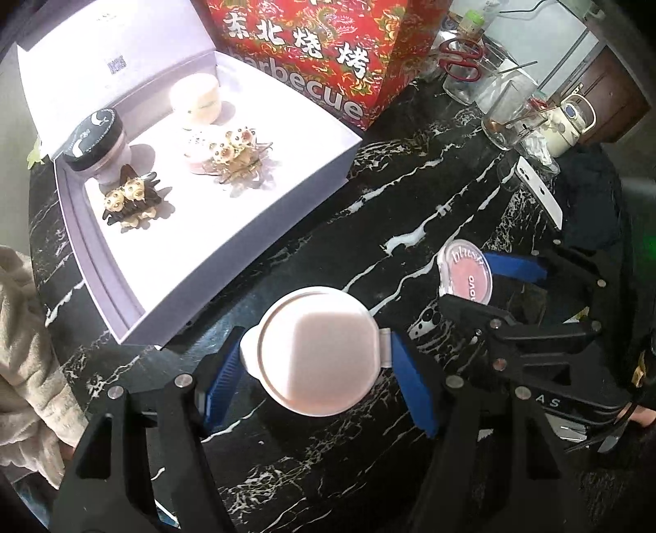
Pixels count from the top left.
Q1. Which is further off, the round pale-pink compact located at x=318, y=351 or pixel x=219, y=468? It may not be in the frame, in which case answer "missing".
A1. pixel x=219, y=468

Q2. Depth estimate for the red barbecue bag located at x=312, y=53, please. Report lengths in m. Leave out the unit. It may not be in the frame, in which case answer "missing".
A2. 0.190

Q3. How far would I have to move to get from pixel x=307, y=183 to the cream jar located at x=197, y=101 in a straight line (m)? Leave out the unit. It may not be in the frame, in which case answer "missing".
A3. 0.149

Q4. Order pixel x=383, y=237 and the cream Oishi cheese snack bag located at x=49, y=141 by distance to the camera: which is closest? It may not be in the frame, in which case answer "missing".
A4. missing

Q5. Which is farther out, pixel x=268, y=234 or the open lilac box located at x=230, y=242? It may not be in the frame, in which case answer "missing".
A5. pixel x=268, y=234

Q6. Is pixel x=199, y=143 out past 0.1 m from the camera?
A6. yes

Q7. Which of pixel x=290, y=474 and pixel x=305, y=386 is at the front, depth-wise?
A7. pixel x=305, y=386

